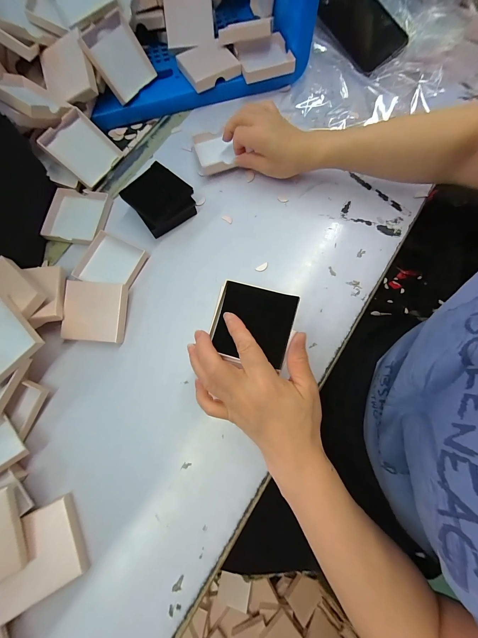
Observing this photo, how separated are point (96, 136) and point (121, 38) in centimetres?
13.6

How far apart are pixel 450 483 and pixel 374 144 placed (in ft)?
1.158

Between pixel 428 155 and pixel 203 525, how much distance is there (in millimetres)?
489

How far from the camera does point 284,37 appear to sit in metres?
0.402

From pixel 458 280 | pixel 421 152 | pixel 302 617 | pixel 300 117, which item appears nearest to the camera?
pixel 421 152

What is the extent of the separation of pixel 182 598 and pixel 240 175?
51.7 centimetres

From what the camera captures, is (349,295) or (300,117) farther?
(300,117)

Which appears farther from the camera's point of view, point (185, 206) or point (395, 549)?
point (185, 206)

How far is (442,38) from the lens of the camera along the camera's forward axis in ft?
1.324

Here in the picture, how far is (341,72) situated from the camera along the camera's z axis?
1.367 ft

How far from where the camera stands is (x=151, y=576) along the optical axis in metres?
0.260

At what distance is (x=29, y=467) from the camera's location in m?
0.289

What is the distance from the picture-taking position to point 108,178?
0.392 meters

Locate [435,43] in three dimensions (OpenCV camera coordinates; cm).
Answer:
(31.4, -44.1, 40.3)

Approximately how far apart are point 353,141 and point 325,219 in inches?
3.71

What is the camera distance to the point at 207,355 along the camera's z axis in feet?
0.737

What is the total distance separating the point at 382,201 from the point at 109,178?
0.416 metres

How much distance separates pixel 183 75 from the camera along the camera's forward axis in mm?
406

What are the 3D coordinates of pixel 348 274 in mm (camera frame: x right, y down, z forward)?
(147, -60, 339)

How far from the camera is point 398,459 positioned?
0.241m

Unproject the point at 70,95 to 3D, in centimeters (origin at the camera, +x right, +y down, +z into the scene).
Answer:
(-24.1, -31.9, 36.1)

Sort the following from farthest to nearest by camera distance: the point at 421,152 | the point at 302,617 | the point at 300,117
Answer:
the point at 302,617, the point at 300,117, the point at 421,152

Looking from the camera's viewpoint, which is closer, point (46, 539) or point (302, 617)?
point (46, 539)
